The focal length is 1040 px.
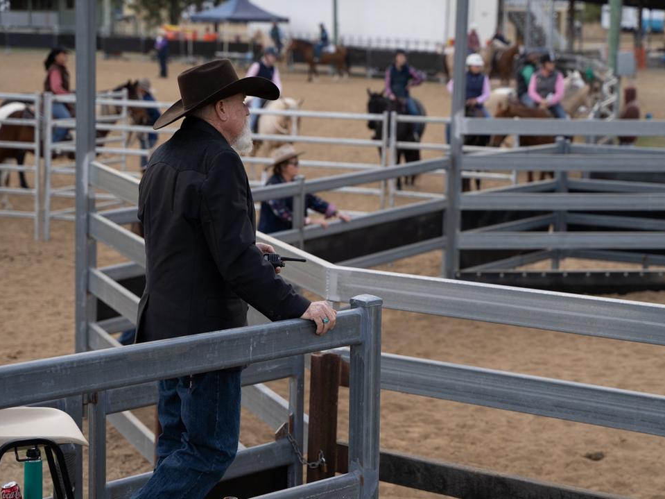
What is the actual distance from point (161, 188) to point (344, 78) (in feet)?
121

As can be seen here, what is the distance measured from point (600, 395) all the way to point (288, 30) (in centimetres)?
4534

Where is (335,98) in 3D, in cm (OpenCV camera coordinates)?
(10, -420, 2895)

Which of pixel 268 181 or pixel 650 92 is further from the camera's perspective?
pixel 650 92

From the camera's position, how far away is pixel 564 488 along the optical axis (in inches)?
141

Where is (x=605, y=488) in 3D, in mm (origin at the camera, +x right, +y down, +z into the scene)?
(1324, 1156, 5013)

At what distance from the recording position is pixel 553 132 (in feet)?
28.7

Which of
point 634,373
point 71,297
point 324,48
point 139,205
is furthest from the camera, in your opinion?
point 324,48

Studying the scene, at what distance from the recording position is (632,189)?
965 centimetres

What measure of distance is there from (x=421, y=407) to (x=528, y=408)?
9.11 feet

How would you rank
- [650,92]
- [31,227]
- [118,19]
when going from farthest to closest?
[118,19] > [650,92] > [31,227]

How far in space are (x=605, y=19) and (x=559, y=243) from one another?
72310 mm

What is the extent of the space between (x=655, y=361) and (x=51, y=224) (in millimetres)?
7785

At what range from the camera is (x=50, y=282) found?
957cm

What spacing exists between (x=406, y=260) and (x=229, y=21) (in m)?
34.8

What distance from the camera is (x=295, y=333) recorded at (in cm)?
276

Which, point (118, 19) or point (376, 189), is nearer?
point (376, 189)

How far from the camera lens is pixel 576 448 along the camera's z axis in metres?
5.58

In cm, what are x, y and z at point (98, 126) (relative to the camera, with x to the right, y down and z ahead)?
(-279, -146, 1251)

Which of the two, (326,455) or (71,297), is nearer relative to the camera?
(326,455)

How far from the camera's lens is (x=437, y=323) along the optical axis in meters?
8.30

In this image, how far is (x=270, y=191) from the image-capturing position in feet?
20.3

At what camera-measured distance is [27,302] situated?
28.8 ft
